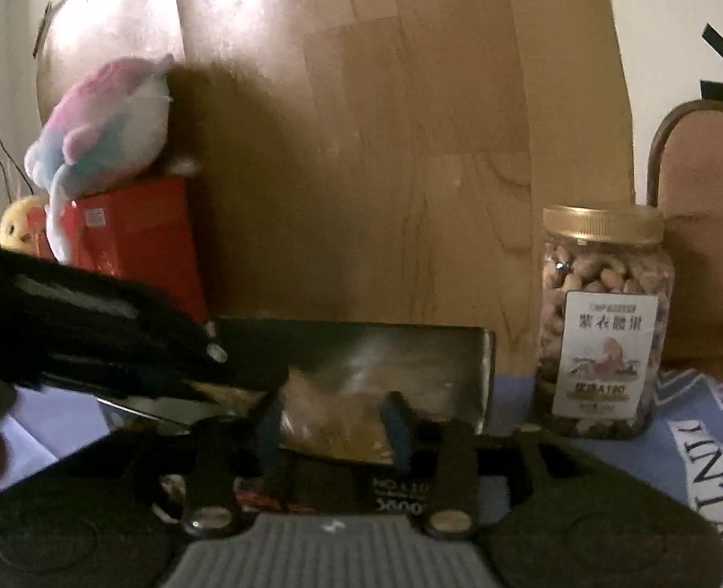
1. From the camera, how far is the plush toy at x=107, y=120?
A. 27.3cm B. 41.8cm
A. 27.3cm
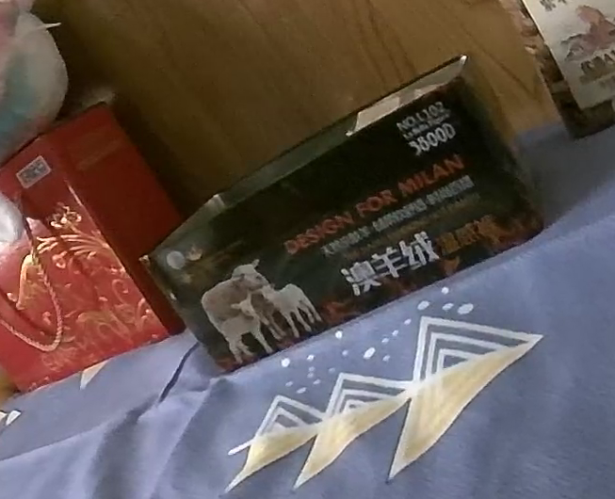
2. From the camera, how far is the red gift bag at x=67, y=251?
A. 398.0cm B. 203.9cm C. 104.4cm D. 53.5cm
D. 53.5cm
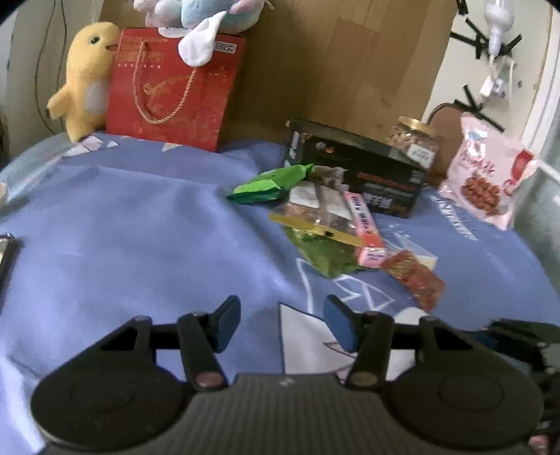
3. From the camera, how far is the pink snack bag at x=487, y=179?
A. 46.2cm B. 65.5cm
A. 46.2cm
